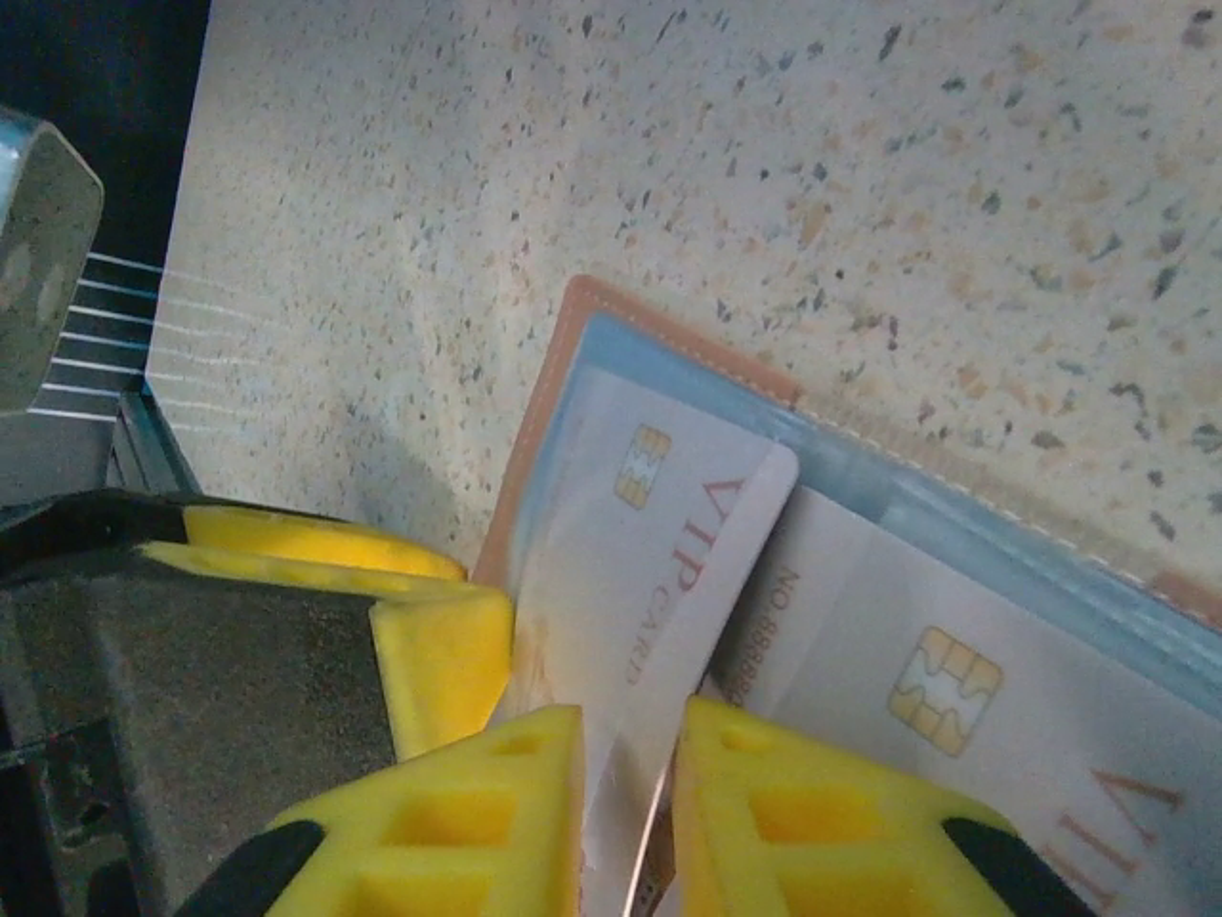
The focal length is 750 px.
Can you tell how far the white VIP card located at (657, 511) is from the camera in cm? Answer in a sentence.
The white VIP card located at (657, 511) sits about 10.8 centimeters away.
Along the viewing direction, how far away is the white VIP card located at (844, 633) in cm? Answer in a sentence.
I'd say 9.0 centimeters.
